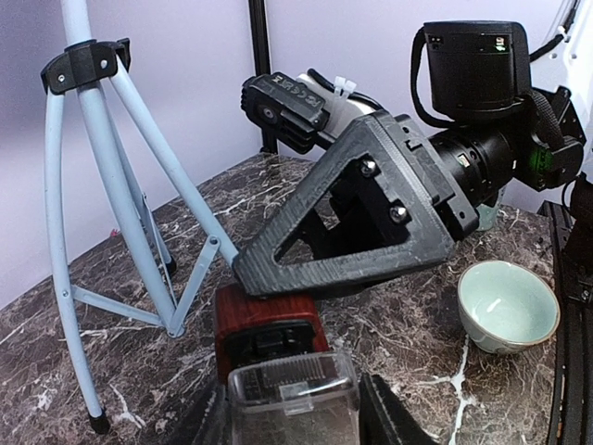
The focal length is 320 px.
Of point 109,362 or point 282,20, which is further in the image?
point 282,20

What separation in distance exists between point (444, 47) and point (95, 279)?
0.52 metres

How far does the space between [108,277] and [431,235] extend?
0.47 meters

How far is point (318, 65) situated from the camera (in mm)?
707

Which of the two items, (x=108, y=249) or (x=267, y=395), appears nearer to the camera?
(x=267, y=395)

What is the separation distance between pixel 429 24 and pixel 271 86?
101mm

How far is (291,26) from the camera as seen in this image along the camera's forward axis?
688mm

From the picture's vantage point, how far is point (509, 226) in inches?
18.20

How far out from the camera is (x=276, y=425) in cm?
7.3

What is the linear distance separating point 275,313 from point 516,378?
0.30m

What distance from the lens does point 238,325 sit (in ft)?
0.34

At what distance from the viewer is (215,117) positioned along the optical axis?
0.71 m

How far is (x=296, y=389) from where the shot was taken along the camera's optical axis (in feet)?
0.26

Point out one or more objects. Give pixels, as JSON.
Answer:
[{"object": "clear cover", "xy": [291, 394]}]

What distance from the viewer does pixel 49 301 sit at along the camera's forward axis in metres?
0.39

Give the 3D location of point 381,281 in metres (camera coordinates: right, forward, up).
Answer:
(0.037, 0.123, -0.023)

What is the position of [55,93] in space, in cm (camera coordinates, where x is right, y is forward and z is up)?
(-15.5, 15.9, 8.6)
